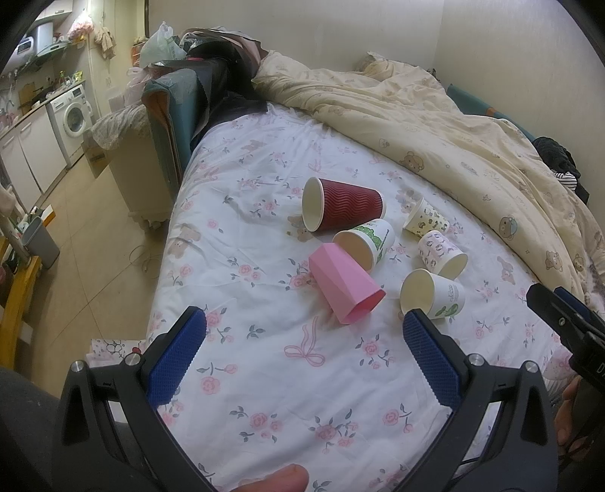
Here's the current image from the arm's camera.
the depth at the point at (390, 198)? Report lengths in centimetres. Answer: 47.0 cm.
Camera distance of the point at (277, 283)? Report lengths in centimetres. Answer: 30.8 cm.
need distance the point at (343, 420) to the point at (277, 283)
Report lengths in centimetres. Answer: 19.4 cm.
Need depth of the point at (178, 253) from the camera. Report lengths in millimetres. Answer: 304 mm.
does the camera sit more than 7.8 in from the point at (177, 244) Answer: Yes.
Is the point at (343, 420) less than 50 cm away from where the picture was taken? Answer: Yes.
